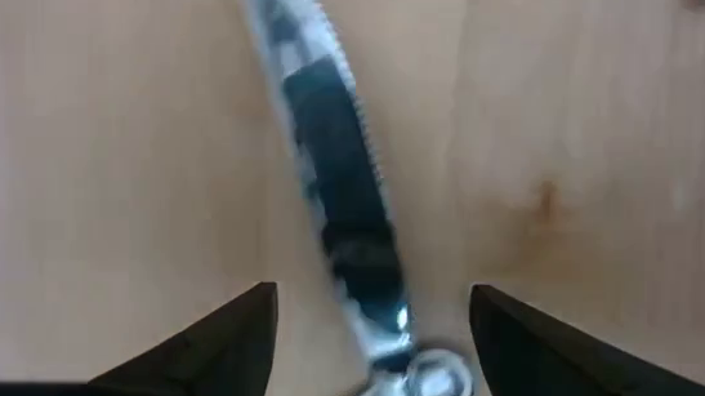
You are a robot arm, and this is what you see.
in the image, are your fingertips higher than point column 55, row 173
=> no
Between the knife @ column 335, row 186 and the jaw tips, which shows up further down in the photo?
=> the jaw tips
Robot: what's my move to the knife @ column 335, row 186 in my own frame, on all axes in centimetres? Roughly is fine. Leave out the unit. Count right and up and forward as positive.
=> (-1, 3, 1)
